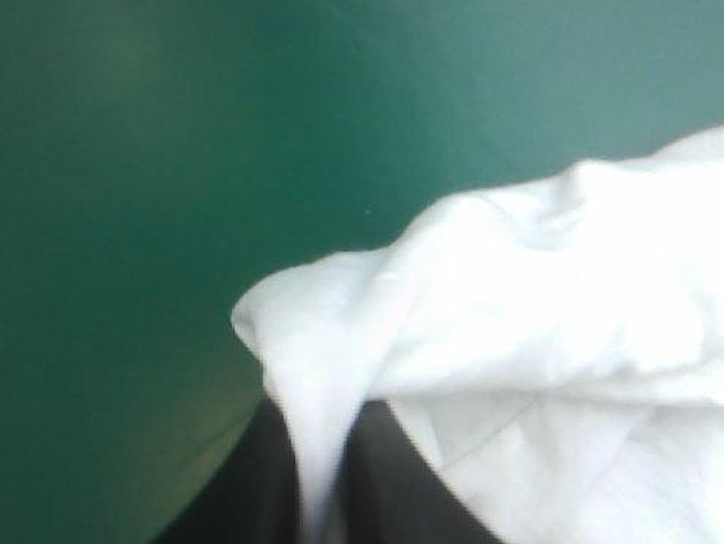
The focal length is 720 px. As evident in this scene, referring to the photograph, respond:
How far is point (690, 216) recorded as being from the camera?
0.555 ft

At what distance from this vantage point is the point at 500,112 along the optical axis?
19.4 centimetres

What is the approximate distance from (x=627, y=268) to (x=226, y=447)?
120 mm

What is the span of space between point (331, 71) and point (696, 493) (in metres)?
0.14

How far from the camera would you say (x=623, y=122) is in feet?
0.61

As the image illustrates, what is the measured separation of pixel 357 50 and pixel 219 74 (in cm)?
4.2

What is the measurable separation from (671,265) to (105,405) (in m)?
0.16

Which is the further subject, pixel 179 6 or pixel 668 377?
pixel 179 6

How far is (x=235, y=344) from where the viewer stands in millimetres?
210

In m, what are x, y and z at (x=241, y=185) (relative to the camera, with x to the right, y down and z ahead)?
(-0.035, -0.025, 0.210)

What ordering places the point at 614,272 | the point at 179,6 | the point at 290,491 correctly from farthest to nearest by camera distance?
the point at 179,6 > the point at 614,272 > the point at 290,491

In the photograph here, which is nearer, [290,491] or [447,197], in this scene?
[290,491]

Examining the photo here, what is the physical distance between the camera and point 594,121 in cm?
18.9

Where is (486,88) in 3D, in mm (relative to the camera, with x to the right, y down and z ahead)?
(33, -49, 195)

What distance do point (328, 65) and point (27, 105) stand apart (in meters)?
0.10

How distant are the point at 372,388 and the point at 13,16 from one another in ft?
0.61

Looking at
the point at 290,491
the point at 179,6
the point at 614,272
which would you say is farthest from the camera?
the point at 179,6

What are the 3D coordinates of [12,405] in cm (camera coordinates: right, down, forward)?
(-11.0, 4.2, 22.6)

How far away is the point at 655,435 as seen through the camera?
0.18 meters

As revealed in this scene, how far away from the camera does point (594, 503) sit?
17.8 centimetres

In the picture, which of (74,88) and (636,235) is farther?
(74,88)

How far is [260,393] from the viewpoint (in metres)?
0.21

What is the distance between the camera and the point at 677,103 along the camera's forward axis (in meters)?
0.18
